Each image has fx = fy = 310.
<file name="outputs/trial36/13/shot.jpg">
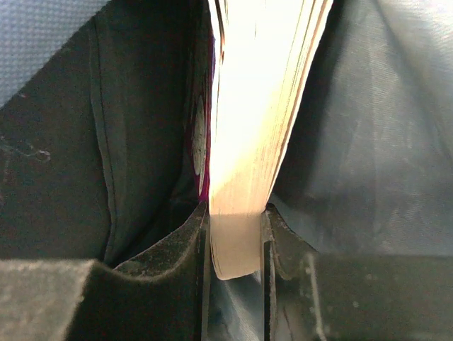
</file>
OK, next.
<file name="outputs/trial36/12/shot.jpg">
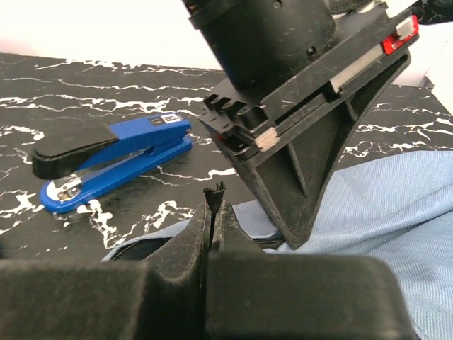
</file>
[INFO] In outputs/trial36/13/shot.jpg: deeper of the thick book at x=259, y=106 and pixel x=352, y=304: The thick book at x=259, y=106
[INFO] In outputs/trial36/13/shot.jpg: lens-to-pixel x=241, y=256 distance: 14.0 centimetres
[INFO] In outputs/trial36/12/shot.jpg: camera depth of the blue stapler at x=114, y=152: 26.9 centimetres
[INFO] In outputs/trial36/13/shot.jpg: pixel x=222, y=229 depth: 13.1 centimetres
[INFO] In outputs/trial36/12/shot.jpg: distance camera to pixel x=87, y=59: 43.3 centimetres
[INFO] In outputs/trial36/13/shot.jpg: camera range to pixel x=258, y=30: 9.5 centimetres
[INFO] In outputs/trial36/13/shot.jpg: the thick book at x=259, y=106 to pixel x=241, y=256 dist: 7.0 centimetres
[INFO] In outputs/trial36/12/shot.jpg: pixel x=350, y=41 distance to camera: 12.4 centimetres
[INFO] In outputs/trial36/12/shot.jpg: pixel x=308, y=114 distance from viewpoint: 13.7 centimetres
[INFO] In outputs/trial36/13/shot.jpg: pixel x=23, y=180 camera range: 16.6 centimetres
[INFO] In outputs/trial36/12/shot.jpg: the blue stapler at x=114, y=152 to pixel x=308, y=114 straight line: 18.9 centimetres
